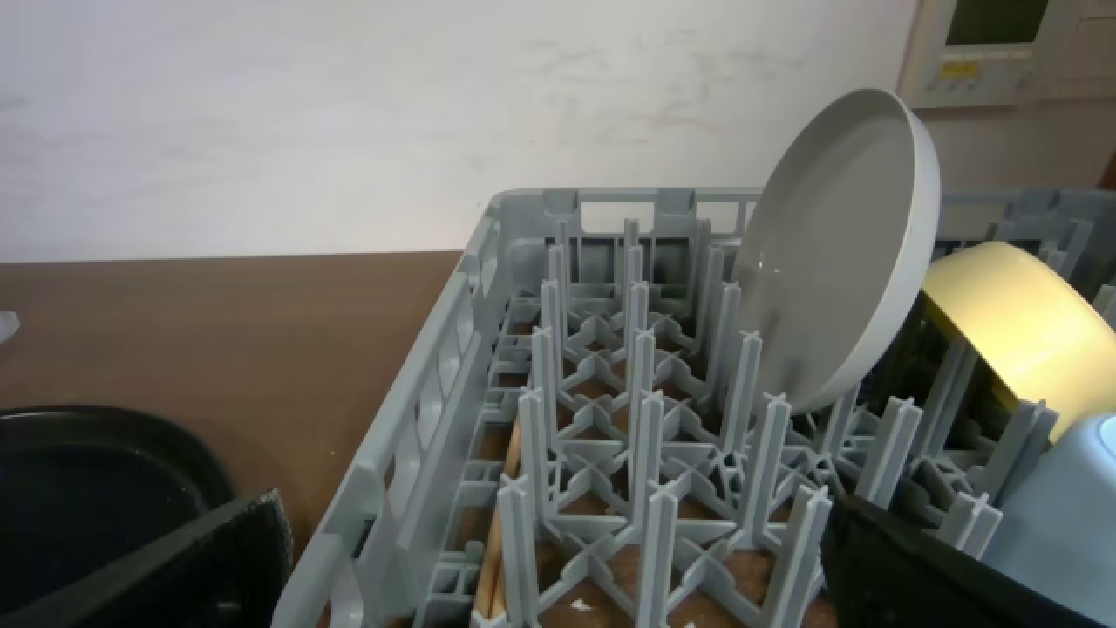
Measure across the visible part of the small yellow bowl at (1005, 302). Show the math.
Real size ≈ 5.2 cm
Edge pixels: (988, 366), (1076, 291)
Size in the image = sqrt((1076 - 988)^2 + (366 - 291)^2) = 116 px
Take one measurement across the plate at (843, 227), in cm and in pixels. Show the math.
Real size ≈ 16.4 cm
Edge pixels: (763, 391), (909, 110)
Size in the image = sqrt((909 - 763)^2 + (391 - 110)^2) = 317 px
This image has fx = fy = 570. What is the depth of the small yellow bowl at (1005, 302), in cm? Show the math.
Depth = focal length * real size / size in the image = 570 * 5.2 / 116 = 25.6 cm
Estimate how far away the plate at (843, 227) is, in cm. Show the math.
Depth = focal length * real size / size in the image = 570 * 16.4 / 317 = 29.5 cm
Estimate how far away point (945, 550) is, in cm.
7.2
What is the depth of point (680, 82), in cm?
55.3
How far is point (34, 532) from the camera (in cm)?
30.4
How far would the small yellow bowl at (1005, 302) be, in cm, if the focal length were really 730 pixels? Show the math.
Depth = focal length * real size / size in the image = 730 * 5.2 / 116 = 32.7 cm
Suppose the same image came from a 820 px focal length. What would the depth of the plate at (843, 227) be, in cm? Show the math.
Depth = focal length * real size / size in the image = 820 * 16.4 / 317 = 42.4 cm
